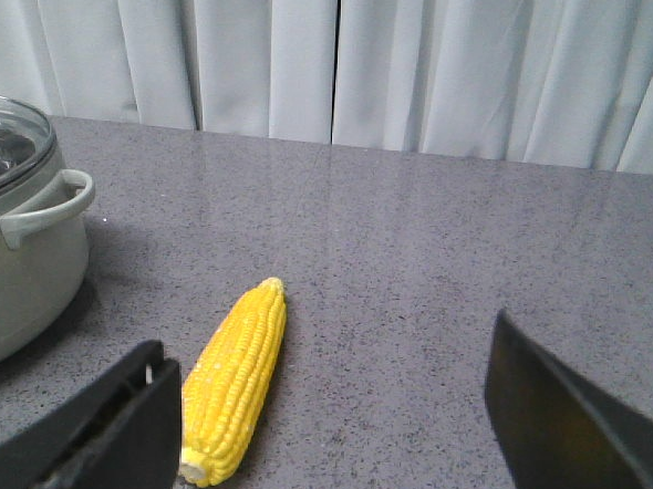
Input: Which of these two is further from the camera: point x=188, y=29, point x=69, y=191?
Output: Point x=188, y=29
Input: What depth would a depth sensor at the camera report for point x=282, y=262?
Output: 53cm
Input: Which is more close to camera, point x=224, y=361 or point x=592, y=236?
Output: Point x=224, y=361
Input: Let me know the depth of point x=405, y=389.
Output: 40cm
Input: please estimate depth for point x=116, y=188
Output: 63cm
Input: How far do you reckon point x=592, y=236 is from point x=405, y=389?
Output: 32cm
